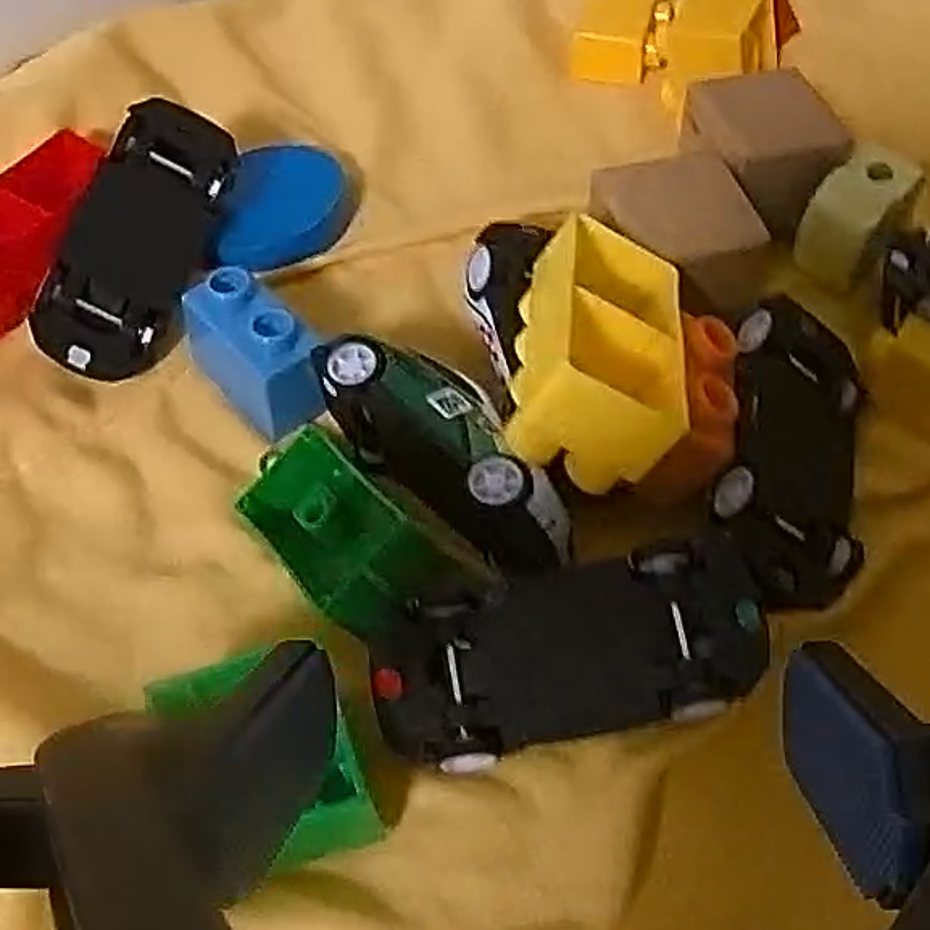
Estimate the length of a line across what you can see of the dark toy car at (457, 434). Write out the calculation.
Real size ≈ 2.0 cm
Opposite edges: (413, 495), (484, 399)
Size in pixels = √((484 - 413)² + (495 - 399)²) = 119 px
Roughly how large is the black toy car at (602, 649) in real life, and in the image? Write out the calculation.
Real size ≈ 6.4 cm
Opposite edges: (374, 703), (762, 612)
Size in pixels = √((762 - 374)² + (703 - 612)²) = 399 px
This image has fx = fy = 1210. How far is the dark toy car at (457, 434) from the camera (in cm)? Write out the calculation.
Depth = focal length · real size / size in pixels = 1210 · 2.0 / 119 = 20.3 cm
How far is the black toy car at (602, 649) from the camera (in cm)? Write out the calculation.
Depth = focal length · real size / size in pixels = 1210 · 6.4 / 399 = 19.4 cm
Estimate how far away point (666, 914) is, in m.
0.172
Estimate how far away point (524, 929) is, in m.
0.170
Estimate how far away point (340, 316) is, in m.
0.252
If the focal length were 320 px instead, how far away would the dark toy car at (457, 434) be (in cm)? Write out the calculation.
Depth = focal length · real size / size in pixels = 320 · 2.0 / 119 = 5.4 cm
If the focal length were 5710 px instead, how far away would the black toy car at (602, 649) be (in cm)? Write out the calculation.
Depth = focal length · real size / size in pixels = 5710 · 6.4 / 399 = 91.6 cm
